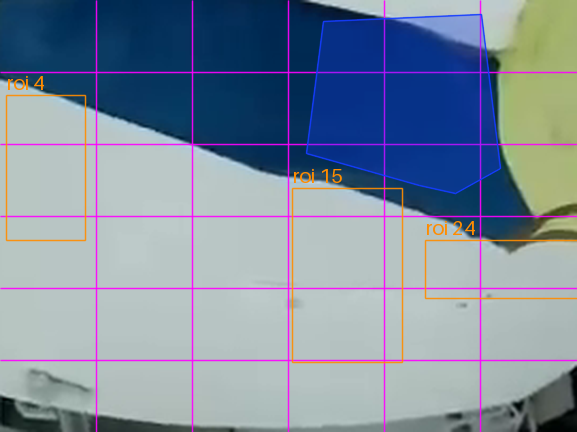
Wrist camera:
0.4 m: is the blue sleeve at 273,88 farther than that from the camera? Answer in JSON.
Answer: {"result": false}
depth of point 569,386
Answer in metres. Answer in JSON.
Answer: {"result_m": 1.990}
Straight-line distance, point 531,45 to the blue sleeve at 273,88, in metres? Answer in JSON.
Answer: {"result_m": 0.162}
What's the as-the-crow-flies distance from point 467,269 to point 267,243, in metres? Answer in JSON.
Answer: {"result_m": 0.209}
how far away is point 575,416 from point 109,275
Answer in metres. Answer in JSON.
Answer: {"result_m": 2.493}
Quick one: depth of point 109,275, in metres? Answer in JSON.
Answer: {"result_m": 0.414}
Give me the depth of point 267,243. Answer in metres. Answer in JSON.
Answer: {"result_m": 0.379}
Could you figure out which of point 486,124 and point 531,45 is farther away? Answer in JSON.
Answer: {"result": "point 486,124"}
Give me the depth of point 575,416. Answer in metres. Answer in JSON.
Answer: {"result_m": 1.902}
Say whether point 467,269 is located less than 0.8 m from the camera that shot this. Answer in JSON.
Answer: {"result": true}
